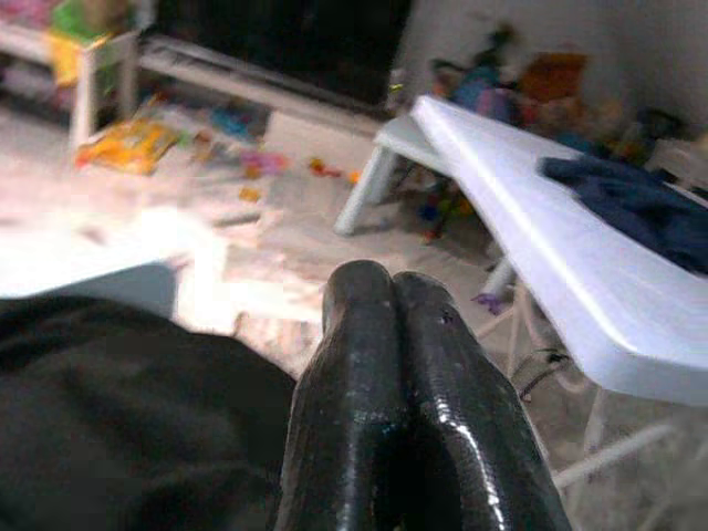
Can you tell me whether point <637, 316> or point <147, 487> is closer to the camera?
Point <147, 487>
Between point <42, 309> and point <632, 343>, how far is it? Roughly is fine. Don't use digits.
Forty-two centimetres
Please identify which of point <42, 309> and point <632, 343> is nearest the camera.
Point <42, 309>
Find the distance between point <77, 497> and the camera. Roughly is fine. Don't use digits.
Fifteen centimetres
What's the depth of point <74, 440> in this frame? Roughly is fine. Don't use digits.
Seventeen centimetres
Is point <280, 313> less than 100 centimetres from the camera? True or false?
False
